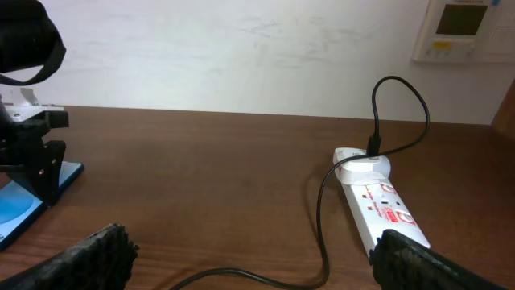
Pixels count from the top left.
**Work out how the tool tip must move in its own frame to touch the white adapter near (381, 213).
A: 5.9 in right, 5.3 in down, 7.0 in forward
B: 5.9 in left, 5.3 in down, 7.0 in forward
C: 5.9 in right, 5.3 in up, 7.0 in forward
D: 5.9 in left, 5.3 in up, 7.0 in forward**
A

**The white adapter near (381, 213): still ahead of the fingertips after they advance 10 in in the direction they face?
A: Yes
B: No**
B

